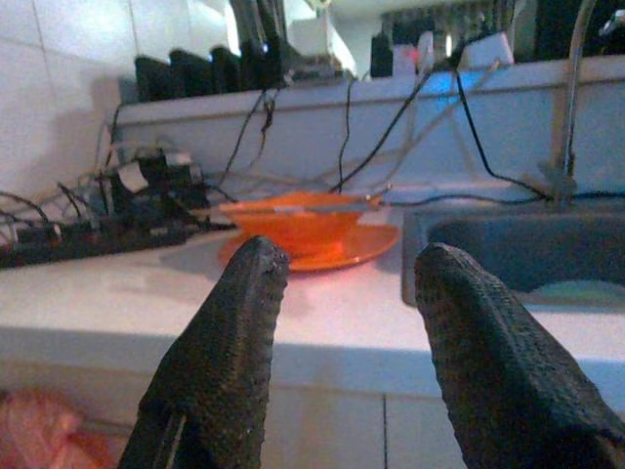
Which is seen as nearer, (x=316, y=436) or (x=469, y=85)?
(x=316, y=436)

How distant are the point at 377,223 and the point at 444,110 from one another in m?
0.249

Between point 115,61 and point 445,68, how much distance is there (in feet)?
2.446

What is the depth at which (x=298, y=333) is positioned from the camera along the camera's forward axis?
11.96 inches

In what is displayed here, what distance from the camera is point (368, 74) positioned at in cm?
78.3

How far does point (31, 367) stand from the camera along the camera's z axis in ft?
1.222

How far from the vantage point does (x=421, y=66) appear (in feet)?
2.339

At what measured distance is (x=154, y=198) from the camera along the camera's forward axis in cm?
59.9

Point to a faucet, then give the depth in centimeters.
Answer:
(569, 107), 62.4 centimeters

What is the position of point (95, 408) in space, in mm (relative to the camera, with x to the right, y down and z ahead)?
(-202, 160, 362)

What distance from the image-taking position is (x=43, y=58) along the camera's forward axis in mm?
753

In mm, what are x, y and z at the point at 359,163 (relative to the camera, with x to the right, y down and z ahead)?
(88, -137, 758)

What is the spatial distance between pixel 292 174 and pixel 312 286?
448 millimetres

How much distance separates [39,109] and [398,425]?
827 mm

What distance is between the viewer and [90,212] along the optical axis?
0.820 m

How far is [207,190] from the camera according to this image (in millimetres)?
854

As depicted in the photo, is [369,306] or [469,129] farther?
[469,129]

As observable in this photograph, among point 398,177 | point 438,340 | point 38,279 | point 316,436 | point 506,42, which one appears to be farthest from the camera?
point 398,177
